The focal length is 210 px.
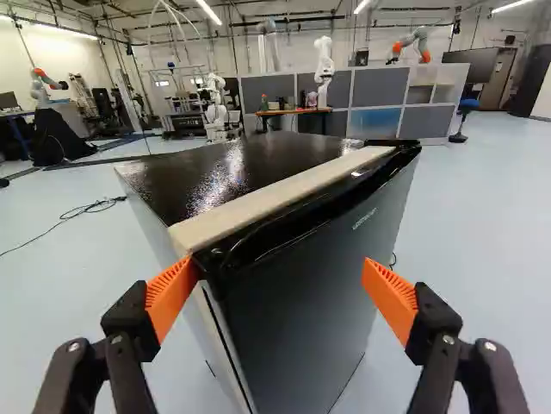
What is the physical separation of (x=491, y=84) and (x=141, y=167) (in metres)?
9.72

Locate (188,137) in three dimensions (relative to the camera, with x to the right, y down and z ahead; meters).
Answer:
(-2.514, -2.063, 5.400)

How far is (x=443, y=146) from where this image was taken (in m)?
3.53

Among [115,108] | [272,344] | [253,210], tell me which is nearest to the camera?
[253,210]

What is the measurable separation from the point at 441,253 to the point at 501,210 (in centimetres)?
96.5

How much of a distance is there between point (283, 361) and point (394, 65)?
4.09m

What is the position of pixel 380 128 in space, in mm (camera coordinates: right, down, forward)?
(1679, -1496, 3523)

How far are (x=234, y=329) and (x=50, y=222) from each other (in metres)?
2.79

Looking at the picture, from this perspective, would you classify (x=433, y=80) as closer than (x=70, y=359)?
No

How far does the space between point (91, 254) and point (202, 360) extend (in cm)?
131.0

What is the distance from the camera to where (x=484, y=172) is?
2.44 metres

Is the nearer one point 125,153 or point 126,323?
point 126,323

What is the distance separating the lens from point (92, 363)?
0.324ft

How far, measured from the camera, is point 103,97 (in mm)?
5686

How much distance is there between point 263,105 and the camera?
10.028 ft

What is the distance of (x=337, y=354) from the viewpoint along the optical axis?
0.49 metres

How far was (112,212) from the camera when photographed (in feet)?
6.71

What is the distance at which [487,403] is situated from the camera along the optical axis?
0.08 metres

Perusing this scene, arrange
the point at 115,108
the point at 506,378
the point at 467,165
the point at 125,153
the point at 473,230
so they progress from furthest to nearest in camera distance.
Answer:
1. the point at 115,108
2. the point at 125,153
3. the point at 467,165
4. the point at 473,230
5. the point at 506,378

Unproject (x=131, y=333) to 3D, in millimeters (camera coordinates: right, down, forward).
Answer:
(-78, 60, 104)

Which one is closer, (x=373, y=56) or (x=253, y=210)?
(x=253, y=210)

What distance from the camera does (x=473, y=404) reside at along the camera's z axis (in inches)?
3.62

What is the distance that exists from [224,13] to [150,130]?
413.1 centimetres
